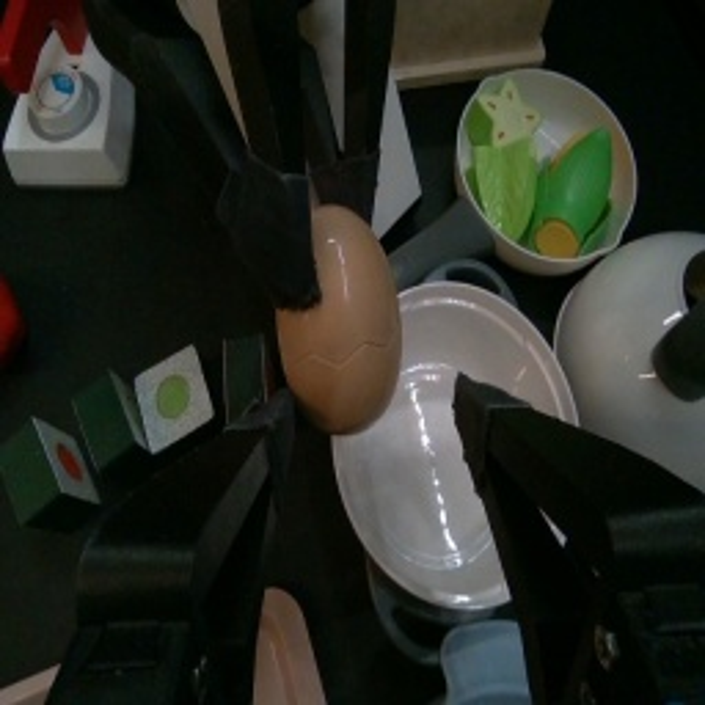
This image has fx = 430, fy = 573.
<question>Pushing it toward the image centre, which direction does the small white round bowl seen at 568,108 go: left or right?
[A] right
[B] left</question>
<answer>B</answer>
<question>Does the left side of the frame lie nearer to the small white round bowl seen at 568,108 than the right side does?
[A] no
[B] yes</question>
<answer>A</answer>
